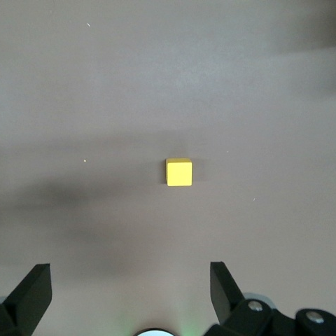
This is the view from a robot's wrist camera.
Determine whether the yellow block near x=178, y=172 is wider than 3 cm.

yep

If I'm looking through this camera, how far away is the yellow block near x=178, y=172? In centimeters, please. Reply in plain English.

In this image, the depth of the yellow block near x=178, y=172 is roughly 55.2 cm.

